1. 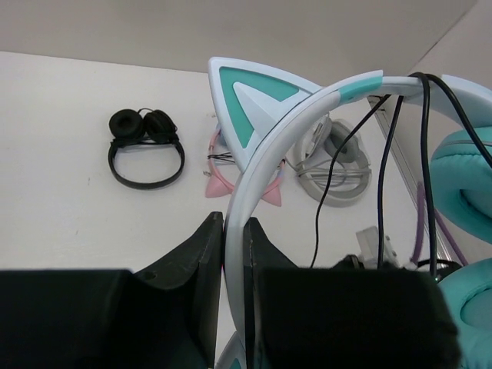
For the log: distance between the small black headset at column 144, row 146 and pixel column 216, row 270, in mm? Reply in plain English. Straight-line distance, the small black headset at column 144, row 146 to pixel column 216, row 270: 581 millimeters.
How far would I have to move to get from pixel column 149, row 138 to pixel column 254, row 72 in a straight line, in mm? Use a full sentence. The 3D distance between pixel column 149, row 138 and pixel column 254, row 72 comes to 548 millimeters.
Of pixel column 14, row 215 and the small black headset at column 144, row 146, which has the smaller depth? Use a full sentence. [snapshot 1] From the camera's viewpoint, the closer of pixel column 14, row 215 and the small black headset at column 144, row 146 is pixel column 14, row 215.
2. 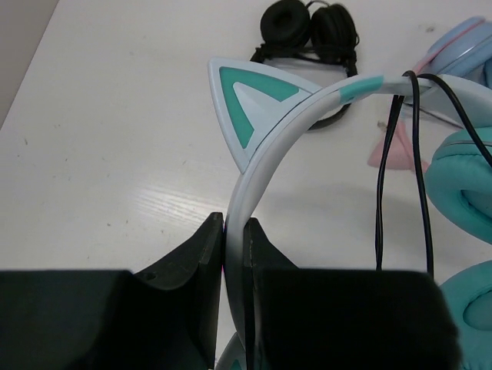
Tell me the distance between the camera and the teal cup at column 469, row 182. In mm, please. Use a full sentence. The estimated depth of the teal cup at column 469, row 182 from the camera is 150 millimeters.
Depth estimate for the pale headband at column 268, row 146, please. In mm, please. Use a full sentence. The distance from the camera to the pale headband at column 268, row 146 is 127 millimeters.
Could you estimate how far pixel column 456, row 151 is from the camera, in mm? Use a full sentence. The z-distance from the camera to pixel column 456, row 151 is 152 millimeters.
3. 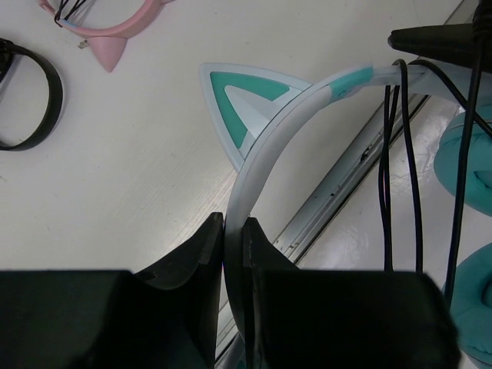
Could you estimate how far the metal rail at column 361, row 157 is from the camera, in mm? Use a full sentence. The camera's distance to the metal rail at column 361, row 157 comes out to 408 millimeters.
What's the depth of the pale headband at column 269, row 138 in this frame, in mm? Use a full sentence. The distance between the lens and the pale headband at column 269, row 138 is 128 millimeters.
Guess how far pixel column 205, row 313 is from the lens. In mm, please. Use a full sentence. In this image, the depth of pixel column 205, row 313 is roughly 85 millimeters.
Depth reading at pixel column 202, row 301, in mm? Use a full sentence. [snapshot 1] In camera coordinates, pixel column 202, row 301 has a depth of 80 millimeters.
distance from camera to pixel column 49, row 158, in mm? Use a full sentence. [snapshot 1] Seen from the camera, pixel column 49, row 158 lies at a depth of 570 millimeters.
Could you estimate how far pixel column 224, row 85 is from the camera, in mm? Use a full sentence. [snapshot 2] The camera's distance to pixel column 224, row 85 comes out to 130 millimeters.
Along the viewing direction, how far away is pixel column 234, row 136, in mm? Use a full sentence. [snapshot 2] From where the picture was taken, pixel column 234, row 136 is about 128 millimeters away.
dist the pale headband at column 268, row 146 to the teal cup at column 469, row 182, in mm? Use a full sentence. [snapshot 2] The Euclidean distance from the pale headband at column 268, row 146 to the teal cup at column 469, row 182 measures 106 millimeters.
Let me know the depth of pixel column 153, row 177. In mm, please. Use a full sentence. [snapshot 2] Pixel column 153, row 177 has a depth from the camera of 414 millimeters.
